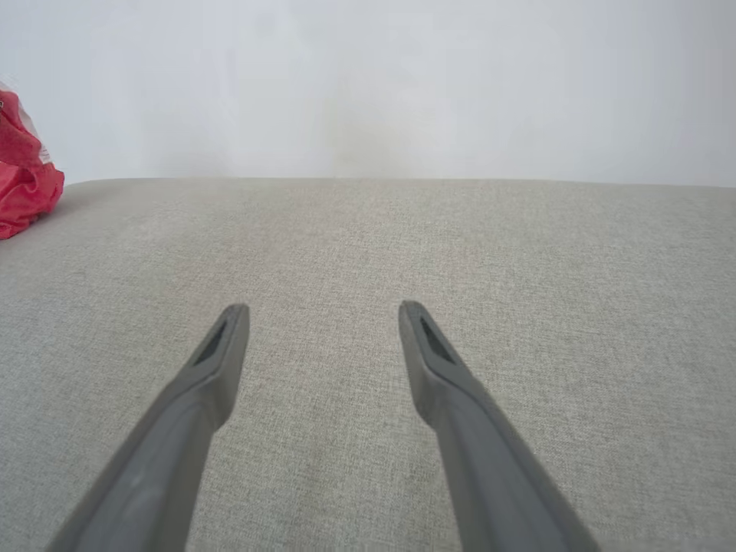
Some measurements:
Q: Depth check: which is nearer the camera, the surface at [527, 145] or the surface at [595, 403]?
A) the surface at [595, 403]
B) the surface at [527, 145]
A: A
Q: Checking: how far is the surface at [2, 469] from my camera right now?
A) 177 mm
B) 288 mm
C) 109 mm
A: A
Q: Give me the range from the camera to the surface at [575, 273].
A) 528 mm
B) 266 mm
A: B
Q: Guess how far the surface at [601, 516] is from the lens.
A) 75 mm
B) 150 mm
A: B
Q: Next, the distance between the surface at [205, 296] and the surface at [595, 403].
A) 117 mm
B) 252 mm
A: B
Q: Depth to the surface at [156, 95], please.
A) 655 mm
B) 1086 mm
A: A
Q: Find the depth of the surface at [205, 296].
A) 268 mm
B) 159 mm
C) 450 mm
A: A
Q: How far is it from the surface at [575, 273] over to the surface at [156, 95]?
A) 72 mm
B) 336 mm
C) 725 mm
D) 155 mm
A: C
